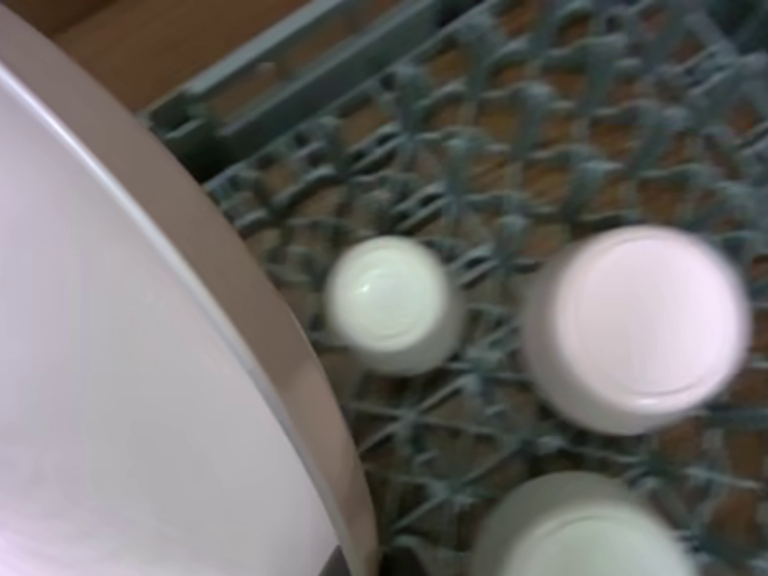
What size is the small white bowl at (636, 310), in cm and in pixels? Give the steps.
Real span ~ 11.4 cm
Edge pixels: (529, 371), (742, 286)
Span in pixels = sqrt((742 - 529)**2 + (371 - 286)**2) = 229 px
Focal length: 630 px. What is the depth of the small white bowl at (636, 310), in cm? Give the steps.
Distance from the camera = focal length * real span / span in pixels = 630 * 11.4 / 229 = 31.4 cm
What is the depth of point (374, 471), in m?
0.397
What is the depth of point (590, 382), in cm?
31.8
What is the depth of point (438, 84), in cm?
42.1
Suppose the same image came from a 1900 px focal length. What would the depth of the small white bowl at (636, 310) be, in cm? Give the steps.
Distance from the camera = focal length * real span / span in pixels = 1900 * 11.4 / 229 = 94.6 cm
